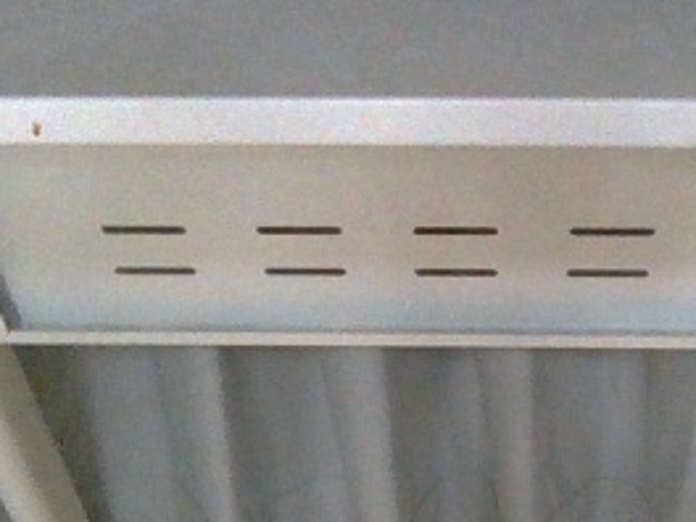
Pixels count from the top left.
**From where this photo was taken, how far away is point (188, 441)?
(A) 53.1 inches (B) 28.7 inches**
B

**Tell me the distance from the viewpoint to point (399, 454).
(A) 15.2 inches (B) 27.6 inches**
B

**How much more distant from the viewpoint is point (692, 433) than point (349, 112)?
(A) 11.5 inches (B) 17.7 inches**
A

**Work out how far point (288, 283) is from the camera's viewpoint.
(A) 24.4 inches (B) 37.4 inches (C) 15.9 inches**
A

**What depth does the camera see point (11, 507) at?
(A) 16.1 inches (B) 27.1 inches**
B

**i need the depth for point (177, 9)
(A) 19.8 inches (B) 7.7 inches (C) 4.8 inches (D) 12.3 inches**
A

